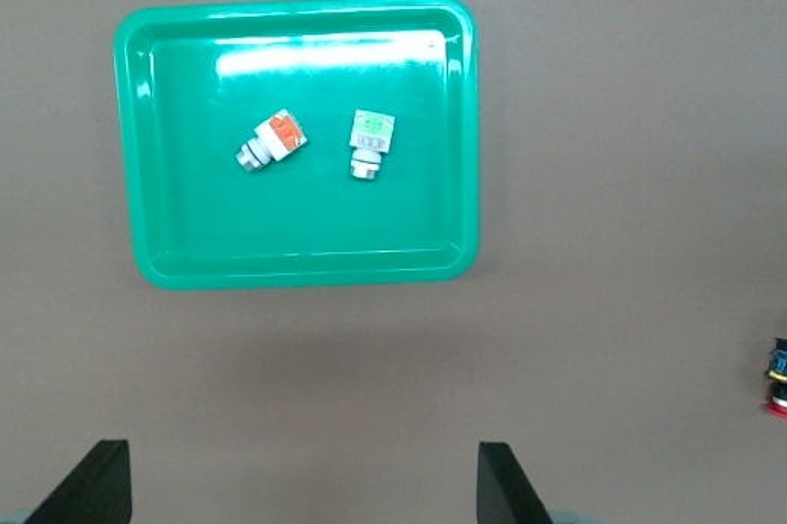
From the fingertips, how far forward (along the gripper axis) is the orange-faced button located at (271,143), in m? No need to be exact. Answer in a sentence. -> Depth-wise, along the approach, the orange-faced button located at (271,143) lies in front of the fingers by 0.39 m.
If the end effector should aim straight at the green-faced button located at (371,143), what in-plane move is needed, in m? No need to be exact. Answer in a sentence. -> Lining the jaws up with the green-faced button located at (371,143) requires a translation of 0.04 m to the right and 0.11 m up.
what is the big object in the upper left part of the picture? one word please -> tray
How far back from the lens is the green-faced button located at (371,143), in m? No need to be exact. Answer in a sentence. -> From where the picture was taken, the green-faced button located at (371,143) is about 0.54 m away.
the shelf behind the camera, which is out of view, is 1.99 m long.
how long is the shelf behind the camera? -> the shelf is 1.99 m long.
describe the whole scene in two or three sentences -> a shiny green tray with two small white parts in it, one with an orange face and one with a green face, sits on a plain greyish-brown surface. two dark gripper fingers poke in at the bottom edge. at the right edge there's part of a small dark object with blue, yellow, white and red bits.
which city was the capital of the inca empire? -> cusco was the capital of the inca empire.
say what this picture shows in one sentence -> a green tray holding two small white parts, one with an orange face and one with a green face, sits on a plain greyish-brown surface.
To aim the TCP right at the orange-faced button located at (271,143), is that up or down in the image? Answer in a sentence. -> For the jaws to point directly at the orange-faced button located at (271,143), the camera frame direction is up.
